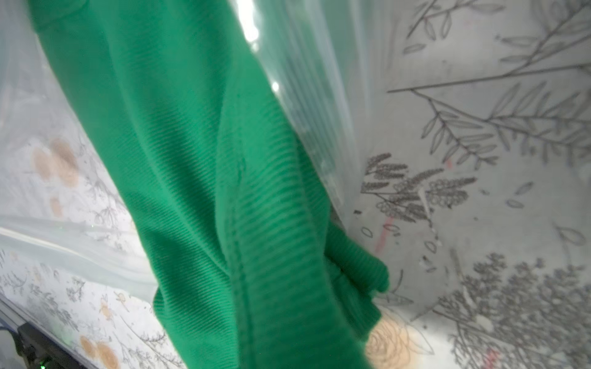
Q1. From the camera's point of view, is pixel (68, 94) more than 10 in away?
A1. No

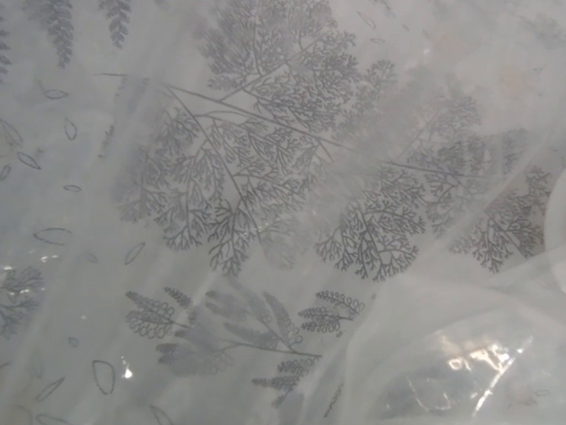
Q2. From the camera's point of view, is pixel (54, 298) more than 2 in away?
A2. Yes

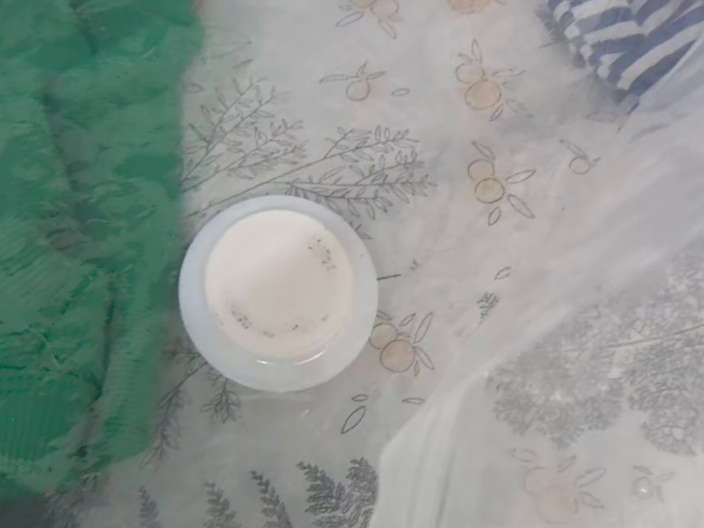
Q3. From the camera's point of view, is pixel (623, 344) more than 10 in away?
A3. No

